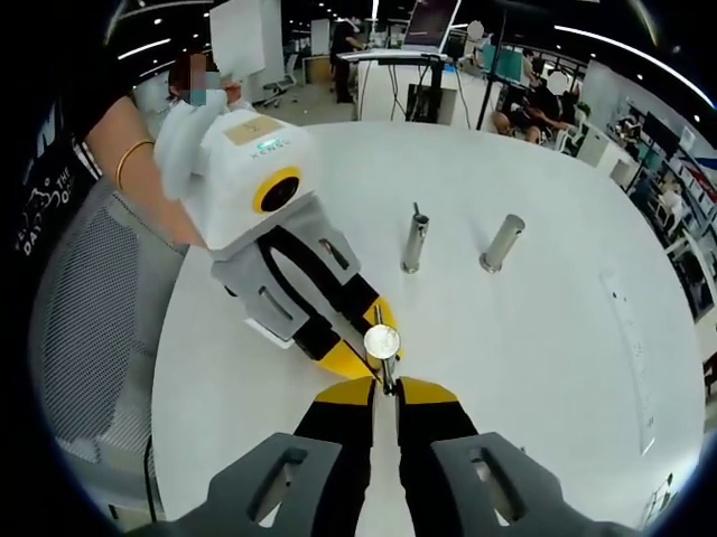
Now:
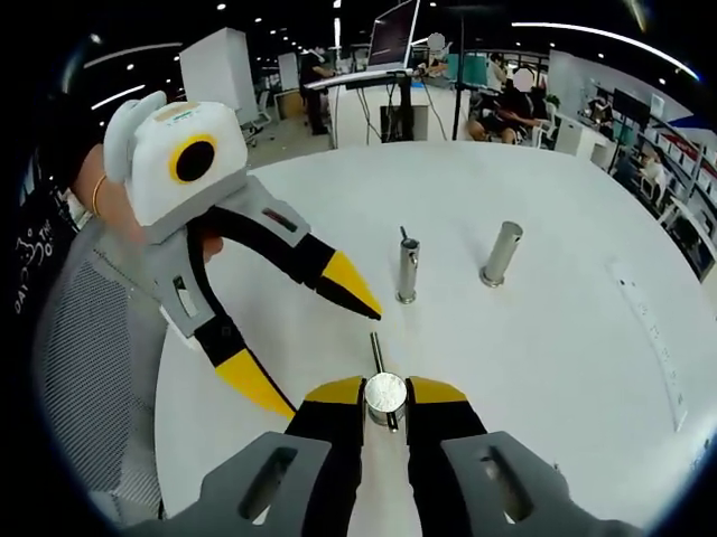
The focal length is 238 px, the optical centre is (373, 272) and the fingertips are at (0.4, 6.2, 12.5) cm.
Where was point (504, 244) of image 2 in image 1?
[506, 235]
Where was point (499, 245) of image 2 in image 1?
[501, 234]
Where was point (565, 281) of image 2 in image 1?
[558, 281]
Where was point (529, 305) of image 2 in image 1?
[520, 296]
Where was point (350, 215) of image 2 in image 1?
[366, 186]
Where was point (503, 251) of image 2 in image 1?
[504, 241]
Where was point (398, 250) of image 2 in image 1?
[409, 223]
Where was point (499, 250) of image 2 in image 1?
[500, 239]
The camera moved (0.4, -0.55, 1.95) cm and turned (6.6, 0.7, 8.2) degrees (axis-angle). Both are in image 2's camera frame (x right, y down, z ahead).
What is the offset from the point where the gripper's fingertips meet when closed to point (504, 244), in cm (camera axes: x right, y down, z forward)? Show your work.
Match in image 1: (506, 235)
Lens distortion: too large to triangulate
Depth ≈ 17.7 cm
Right of the camera ≈ 11.0 cm
Down from the camera ≈ -2.4 cm
Offset = (right, down, depth) - fingertips = (11.0, -2.4, 17.7) - (0.4, 6.2, 12.5) = (10.6, -8.6, 5.2) cm
Would the fingertips close on that exact spot? no
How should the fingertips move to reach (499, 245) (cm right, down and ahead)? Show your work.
Match in image 1: (501, 234)
Lens distortion: too large to triangulate
Depth ≈ 18.3 cm
Right of the camera ≈ 10.8 cm
Down from the camera ≈ -2.4 cm
Offset = (right, down, depth) - fingertips = (10.8, -2.4, 18.3) - (0.4, 6.2, 12.5) = (10.4, -8.6, 5.8) cm
Would the fingertips close on that exact spot? no
